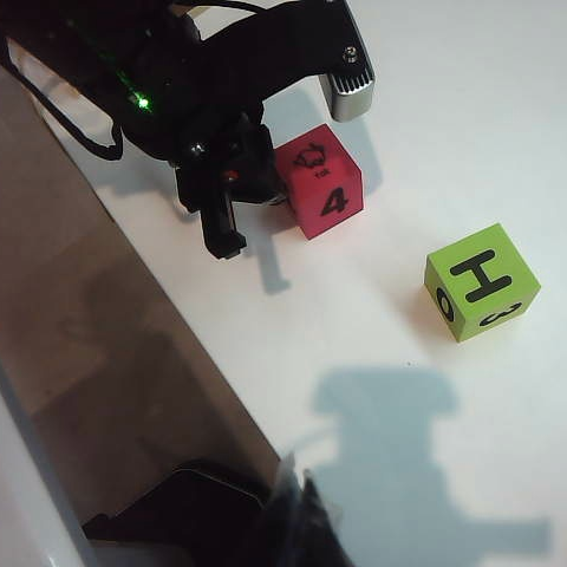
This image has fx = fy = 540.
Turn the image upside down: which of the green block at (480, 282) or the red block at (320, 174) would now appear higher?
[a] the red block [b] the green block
b

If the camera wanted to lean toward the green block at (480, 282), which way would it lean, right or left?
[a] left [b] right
b

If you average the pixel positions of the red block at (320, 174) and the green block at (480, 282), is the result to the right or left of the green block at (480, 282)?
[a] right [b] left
b

